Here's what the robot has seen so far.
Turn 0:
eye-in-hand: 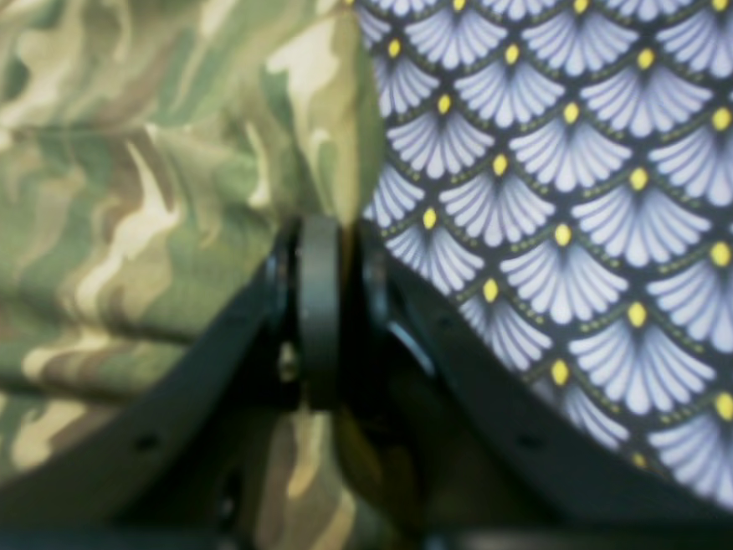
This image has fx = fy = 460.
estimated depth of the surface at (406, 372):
3.3 in
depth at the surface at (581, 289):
5.1 in
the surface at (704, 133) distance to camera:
5.3 in
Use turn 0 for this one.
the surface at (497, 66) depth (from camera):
5.8 in
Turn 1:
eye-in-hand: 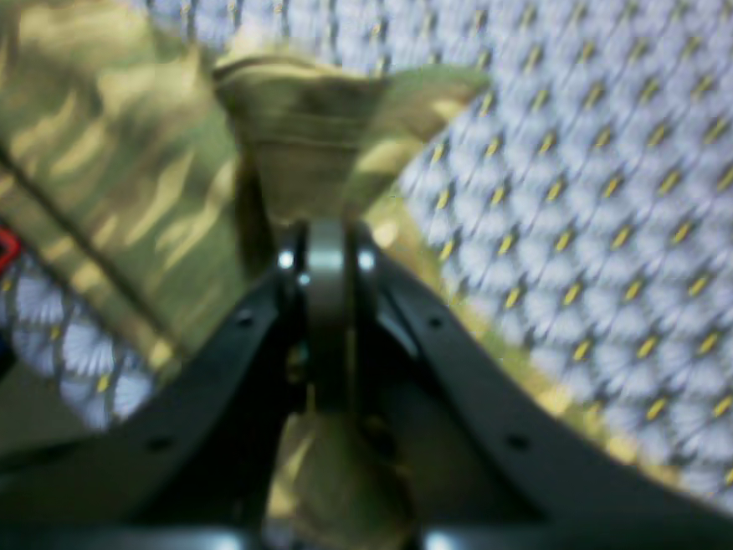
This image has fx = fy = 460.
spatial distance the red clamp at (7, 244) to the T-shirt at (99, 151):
2.7 in
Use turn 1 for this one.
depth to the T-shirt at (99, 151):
9.0 in
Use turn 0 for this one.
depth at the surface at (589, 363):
4.9 in
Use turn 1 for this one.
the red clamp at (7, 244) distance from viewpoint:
8.9 in
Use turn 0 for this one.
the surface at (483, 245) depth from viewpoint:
5.3 in
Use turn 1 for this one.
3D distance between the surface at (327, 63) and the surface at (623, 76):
6.3 in
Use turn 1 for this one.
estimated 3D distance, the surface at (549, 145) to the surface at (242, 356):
8.6 in
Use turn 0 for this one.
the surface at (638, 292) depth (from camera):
5.0 in
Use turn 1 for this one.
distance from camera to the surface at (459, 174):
9.4 in
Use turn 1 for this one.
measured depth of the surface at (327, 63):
10.2 in
